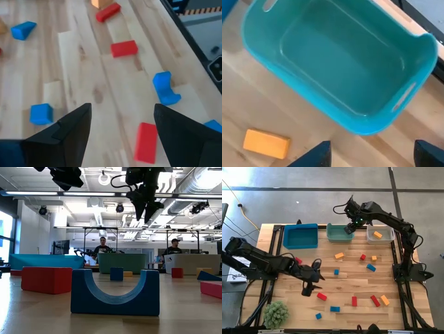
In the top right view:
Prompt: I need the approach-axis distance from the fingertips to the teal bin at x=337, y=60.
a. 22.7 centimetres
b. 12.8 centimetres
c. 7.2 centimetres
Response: a. 22.7 centimetres

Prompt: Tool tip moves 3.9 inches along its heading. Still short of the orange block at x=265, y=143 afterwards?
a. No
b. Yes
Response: b. Yes

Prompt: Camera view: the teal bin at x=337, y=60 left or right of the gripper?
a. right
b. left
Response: b. left

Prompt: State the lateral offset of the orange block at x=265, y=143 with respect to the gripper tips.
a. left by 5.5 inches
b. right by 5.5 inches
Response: a. left by 5.5 inches

